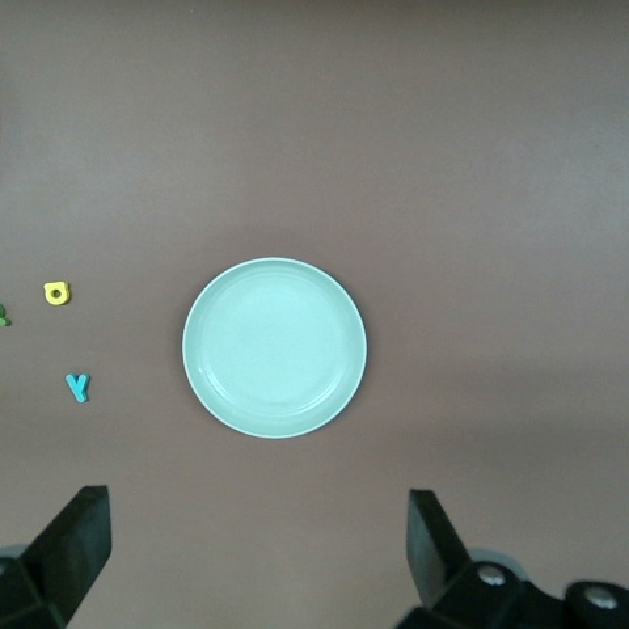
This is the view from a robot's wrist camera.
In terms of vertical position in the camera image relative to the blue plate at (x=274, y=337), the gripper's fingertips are further down.
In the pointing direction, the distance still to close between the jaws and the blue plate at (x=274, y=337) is 41 cm.
